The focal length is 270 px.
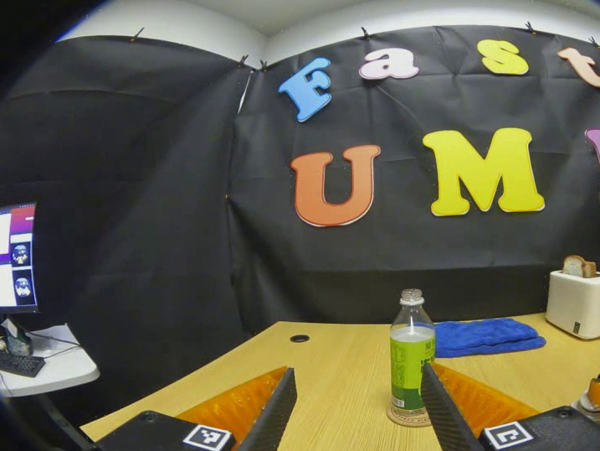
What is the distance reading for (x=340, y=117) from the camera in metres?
0.820

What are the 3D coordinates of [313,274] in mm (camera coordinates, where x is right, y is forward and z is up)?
(36, 742, -156)

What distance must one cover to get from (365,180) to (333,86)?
45.8cm

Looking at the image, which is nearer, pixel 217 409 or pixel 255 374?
pixel 217 409

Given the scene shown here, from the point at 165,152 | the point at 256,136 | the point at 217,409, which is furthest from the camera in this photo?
the point at 256,136

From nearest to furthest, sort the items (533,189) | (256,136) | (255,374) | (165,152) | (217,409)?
(217,409), (255,374), (533,189), (165,152), (256,136)

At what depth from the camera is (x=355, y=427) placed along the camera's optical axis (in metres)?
0.230

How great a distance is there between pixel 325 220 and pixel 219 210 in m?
0.371

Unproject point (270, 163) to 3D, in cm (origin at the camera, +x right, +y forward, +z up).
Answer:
(-10.6, 89.1, 23.8)

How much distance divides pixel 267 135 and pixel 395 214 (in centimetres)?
57.3

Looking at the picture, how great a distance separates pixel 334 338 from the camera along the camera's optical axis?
0.573 m

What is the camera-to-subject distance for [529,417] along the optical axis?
3.9 centimetres

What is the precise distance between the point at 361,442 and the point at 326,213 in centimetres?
64.2

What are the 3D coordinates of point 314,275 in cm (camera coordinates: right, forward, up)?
(3.8, 74.0, -15.8)

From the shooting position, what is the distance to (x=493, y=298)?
1.698 feet

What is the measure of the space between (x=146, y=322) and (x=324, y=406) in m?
0.594

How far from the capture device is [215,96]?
3.104 feet

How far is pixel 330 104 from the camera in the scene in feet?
2.798

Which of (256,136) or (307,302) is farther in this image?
(256,136)

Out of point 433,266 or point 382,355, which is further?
point 433,266

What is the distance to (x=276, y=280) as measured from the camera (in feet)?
2.643

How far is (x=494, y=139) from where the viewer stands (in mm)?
562

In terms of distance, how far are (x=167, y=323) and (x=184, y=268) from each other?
0.195 metres
